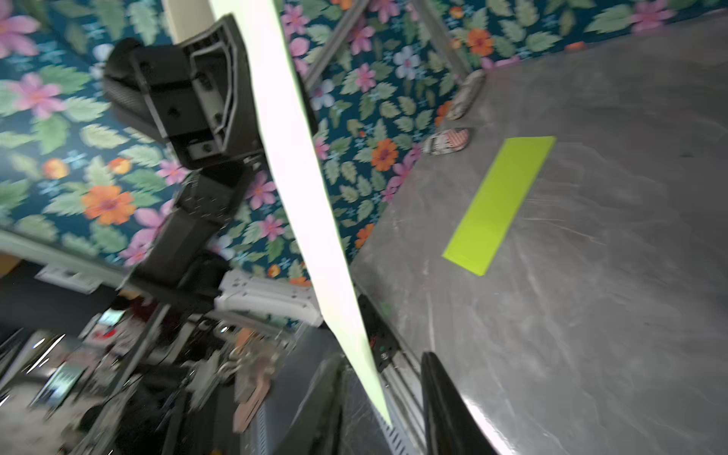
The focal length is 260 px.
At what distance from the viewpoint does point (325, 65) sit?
0.689 m

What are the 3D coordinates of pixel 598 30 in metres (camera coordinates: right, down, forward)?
(0.476, -0.383, 0.544)

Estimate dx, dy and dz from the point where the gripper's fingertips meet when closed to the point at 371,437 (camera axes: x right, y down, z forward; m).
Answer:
(-0.009, 0.324, 0.380)

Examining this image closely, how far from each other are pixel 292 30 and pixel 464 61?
553 millimetres

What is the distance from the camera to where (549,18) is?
0.597 m

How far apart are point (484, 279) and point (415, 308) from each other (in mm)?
159

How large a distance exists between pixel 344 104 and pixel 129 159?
0.544 meters

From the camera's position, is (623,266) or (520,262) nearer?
(623,266)

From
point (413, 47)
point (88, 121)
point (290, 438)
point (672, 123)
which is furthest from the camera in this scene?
point (413, 47)

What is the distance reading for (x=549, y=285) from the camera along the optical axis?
387 mm

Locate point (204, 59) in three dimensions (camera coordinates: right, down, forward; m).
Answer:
(-0.098, -0.087, 0.146)

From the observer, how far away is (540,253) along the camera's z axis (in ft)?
1.371

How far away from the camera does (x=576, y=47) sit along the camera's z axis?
1.888 feet

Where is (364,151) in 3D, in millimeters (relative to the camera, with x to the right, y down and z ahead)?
(-37, -216, 833)

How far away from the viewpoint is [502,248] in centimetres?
47.1

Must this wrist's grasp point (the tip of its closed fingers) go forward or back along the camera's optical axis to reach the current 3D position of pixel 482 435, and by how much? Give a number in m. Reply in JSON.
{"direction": "back", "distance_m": 0.040}

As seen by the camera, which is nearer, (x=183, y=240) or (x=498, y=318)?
(x=183, y=240)

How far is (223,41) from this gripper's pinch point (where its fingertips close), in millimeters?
158

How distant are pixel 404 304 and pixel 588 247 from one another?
0.350 metres

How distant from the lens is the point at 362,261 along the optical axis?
2.581 feet

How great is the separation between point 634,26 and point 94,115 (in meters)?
1.117

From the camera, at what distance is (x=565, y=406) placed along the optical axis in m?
0.313

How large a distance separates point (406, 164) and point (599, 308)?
2.202 feet

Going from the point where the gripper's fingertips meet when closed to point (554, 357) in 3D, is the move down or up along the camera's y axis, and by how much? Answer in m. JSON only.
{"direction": "down", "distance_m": 0.120}

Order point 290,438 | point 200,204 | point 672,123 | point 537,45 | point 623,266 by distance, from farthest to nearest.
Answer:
point 537,45 → point 672,123 → point 623,266 → point 200,204 → point 290,438

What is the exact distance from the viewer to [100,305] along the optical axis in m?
0.675
